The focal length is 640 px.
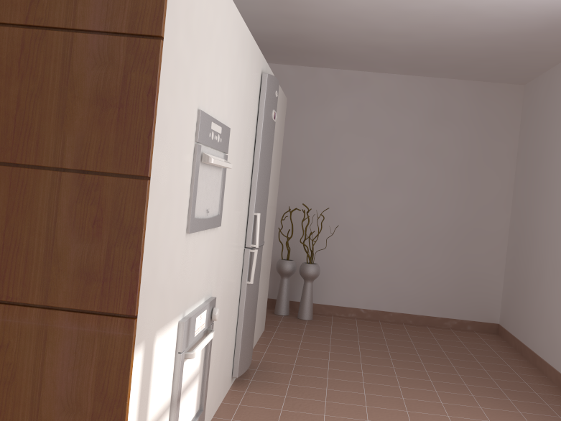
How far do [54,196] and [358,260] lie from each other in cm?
486

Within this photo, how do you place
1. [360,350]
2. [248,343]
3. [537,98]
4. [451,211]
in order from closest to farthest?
[248,343], [360,350], [537,98], [451,211]

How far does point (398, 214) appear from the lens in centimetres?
642

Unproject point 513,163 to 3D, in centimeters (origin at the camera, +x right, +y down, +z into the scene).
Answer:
(232, -47, 630)

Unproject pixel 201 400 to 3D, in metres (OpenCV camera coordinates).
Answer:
(-0.36, 0.86, 2.91)

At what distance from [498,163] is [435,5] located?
2.66 meters

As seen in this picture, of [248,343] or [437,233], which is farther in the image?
[437,233]

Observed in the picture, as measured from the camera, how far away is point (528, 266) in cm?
556

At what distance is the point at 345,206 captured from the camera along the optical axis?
647 centimetres

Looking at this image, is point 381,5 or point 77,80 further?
point 381,5

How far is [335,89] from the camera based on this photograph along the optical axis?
6454 mm

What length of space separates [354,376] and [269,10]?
265 centimetres

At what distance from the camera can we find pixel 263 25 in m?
5.04

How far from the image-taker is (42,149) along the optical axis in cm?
185

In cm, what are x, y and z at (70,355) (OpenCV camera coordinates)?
(-60, 42, 186)

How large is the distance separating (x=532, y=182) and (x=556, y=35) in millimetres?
1596

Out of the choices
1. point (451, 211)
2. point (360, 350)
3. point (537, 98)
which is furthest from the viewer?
point (451, 211)

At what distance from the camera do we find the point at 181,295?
7.75 feet

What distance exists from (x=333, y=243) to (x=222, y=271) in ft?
11.2

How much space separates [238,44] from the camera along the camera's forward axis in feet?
9.81

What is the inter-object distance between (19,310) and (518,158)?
17.8ft

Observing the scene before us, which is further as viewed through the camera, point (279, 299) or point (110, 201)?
point (279, 299)

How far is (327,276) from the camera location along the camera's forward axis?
6498mm
